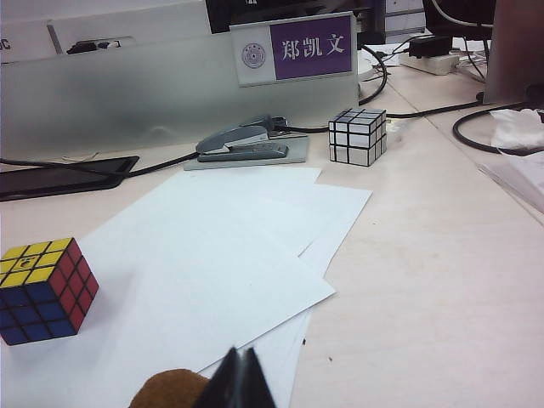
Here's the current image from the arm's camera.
**Quick one: pixel [335, 312] or the silver cube at [357, 134], which is farther out from the camera?**
The silver cube at [357, 134]

**Give the depth of the kiwi at [168, 391] relative to the camera. (in centimeters)**
About 20.5 centimetres

**Guess how far the coloured puzzle cube at [42, 288] is from the lens. (in centimeters)**
About 28.7 centimetres

**Looking at this photo, what's the depth of the stapler at [252, 142] (centimeters)?**
About 55.5 centimetres

**Is the camera closer to pixel [348, 160] than to pixel [286, 250]? Return a boolean.**
False

**Which lies at the greater depth: pixel [281, 136] or pixel [415, 149]?**
Pixel [281, 136]

**Now find how far the silver cube at [357, 134] is from the coloured puzzle cube at [42, 288]. (in centimeters)**
About 37.1 centimetres

**Is pixel [338, 156] more remote from the camera than pixel [268, 87]? Return a boolean.**
False

